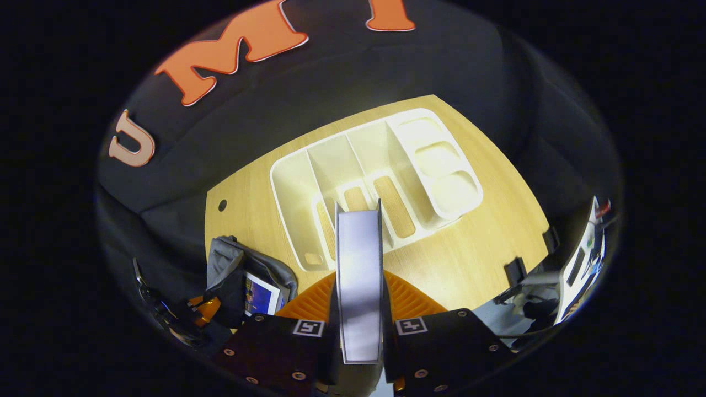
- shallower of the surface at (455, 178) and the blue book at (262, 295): The surface at (455, 178)
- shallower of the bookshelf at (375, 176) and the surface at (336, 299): The surface at (336, 299)
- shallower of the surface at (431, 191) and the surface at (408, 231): The surface at (431, 191)
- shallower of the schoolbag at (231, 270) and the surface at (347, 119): The schoolbag at (231, 270)
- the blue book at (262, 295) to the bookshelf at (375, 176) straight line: 46cm
